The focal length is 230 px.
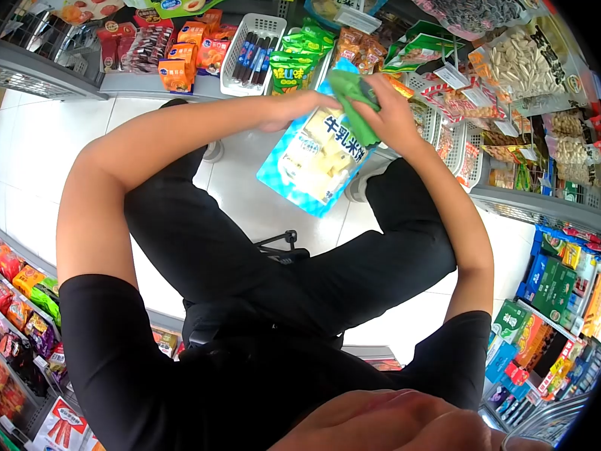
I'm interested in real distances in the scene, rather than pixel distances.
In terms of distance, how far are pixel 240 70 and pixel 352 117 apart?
1.484 feet

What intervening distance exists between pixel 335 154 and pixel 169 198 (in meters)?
0.267

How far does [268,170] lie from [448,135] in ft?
2.309

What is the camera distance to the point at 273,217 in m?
0.824

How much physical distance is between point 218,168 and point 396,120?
24.84 inches

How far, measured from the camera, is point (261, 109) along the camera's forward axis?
27.5 centimetres

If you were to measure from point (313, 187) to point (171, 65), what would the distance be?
1.659 feet

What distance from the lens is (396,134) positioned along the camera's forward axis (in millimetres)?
293

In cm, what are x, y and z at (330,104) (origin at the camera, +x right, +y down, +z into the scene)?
(5.0, -18.8, 32.3)

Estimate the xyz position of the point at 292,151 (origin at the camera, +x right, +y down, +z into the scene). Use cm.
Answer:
(-1.1, -11.7, 35.1)

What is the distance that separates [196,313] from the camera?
407mm

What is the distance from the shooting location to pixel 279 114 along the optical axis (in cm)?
29.6

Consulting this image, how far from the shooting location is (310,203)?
0.381 metres

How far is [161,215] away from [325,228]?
0.650 metres

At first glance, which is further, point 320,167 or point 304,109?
point 320,167

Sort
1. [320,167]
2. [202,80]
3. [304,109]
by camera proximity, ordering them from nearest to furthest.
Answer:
[304,109] → [320,167] → [202,80]

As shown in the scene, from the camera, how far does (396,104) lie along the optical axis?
0.277 meters

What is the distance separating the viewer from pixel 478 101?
287mm

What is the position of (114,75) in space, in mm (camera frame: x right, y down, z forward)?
(-623, -530, 468)

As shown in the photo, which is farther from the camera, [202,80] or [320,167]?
[202,80]

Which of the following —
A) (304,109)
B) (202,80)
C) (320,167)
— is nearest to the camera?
(304,109)

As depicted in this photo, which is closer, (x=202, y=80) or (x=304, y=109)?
(x=304, y=109)

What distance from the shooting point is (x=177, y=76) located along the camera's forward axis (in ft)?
1.528
